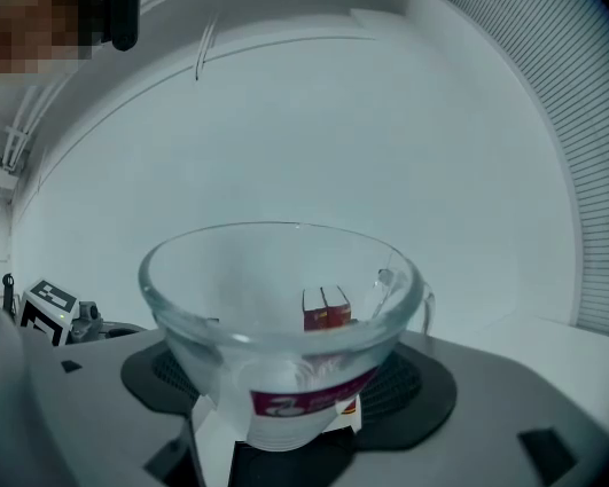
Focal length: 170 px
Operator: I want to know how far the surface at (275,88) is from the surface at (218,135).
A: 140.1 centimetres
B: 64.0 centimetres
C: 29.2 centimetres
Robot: C
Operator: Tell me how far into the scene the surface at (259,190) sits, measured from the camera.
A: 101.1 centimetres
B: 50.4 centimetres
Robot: B
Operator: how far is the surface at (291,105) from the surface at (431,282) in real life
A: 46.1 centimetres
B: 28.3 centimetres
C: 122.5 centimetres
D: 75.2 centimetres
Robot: D
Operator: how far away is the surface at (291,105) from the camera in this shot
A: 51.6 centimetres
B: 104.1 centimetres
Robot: A
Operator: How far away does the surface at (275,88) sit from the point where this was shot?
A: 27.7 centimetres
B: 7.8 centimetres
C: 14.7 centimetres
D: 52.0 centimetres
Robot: D
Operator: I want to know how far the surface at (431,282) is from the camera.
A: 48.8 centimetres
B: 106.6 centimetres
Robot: A
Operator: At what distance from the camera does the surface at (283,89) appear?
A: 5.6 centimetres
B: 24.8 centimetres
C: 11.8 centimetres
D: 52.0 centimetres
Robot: D
